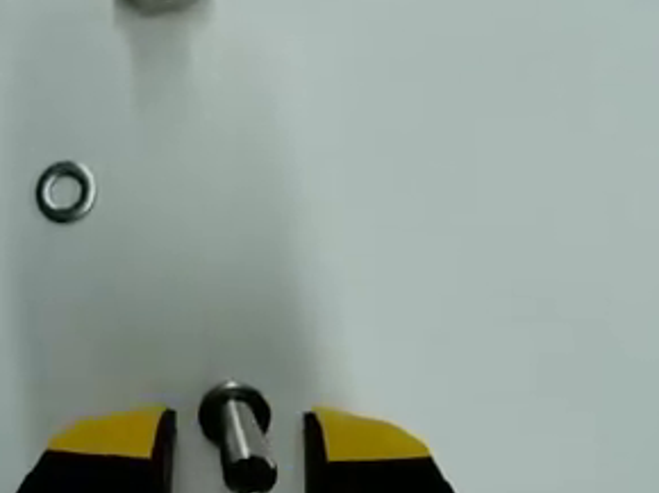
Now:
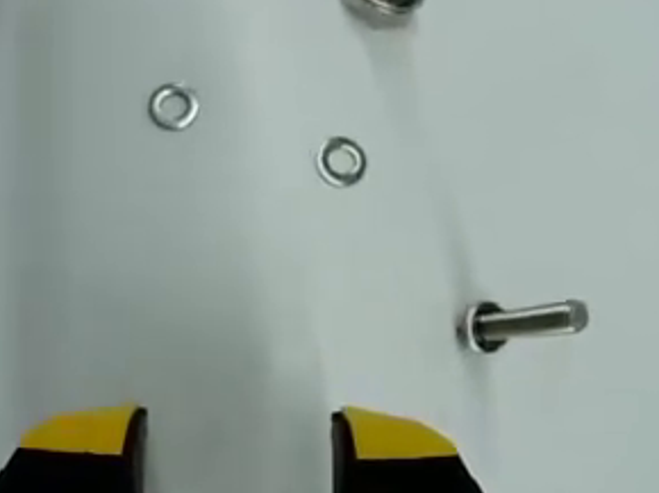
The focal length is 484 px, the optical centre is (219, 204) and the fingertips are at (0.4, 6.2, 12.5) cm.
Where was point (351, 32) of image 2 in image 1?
[116, 24]
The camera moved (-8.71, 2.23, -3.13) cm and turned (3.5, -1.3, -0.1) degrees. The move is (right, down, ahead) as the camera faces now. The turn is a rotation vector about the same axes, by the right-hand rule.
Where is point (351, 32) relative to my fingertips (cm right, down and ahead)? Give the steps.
In image 1: (116, 24)
Lens distortion: large, but it mostly cancels out here
Without the rotation = (116, 24) rotated by (-3.5, 1.3, 0.1) degrees = (130, 58)
Parallax in x = 130 − 351 = -221 px
Pixels from centre = 130 − 219 = -89 px
Depth = (focal length × move right − pixels from centre × move ahead) ÷ parallax = (484 × (-8.71) − (-89) × (-3.13)) ÷ (-221) = (-4215.64 − 278.57) ÷ (-221) = -4494.21 ÷ (-221) = 20.3 cm
Right of the camera ≈ 6.0 cm
Down from the camera ≈ -7.8 cm
Offset = (right, down, depth) − fingertips = (6.0, -7.8, 20.3) − (0.4, 6.2, 12.5) = (5.6, -14.0, 7.8) cm
Between the fingers? no
